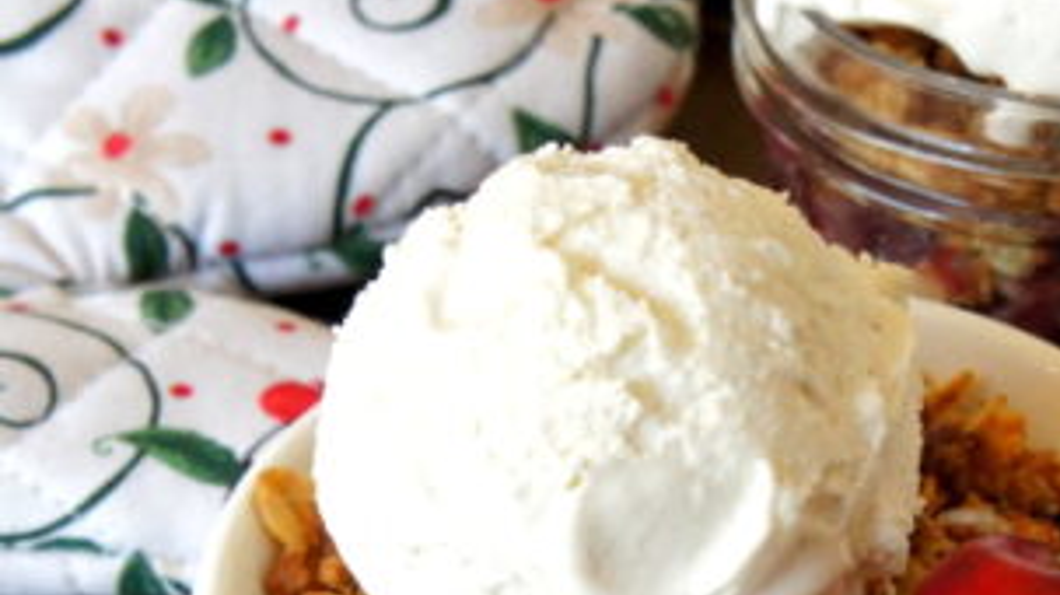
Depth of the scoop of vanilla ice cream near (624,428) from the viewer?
37.4cm
